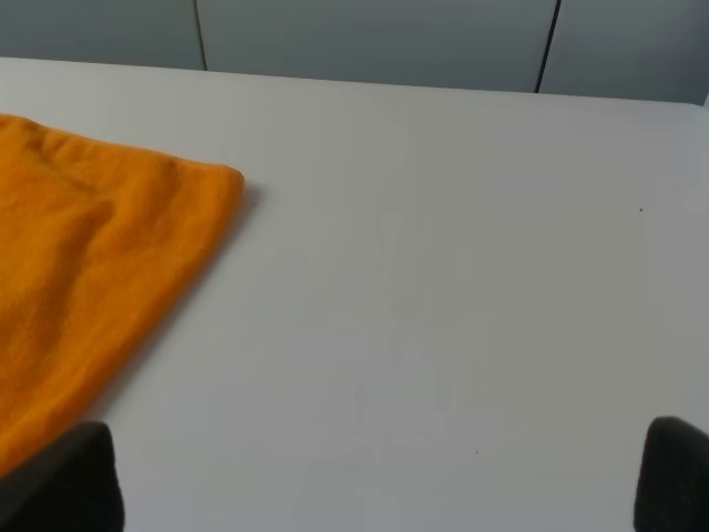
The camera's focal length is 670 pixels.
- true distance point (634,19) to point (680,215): 25.7 cm
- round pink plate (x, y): round pink plate not visible
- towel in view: yes
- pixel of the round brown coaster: not in the image
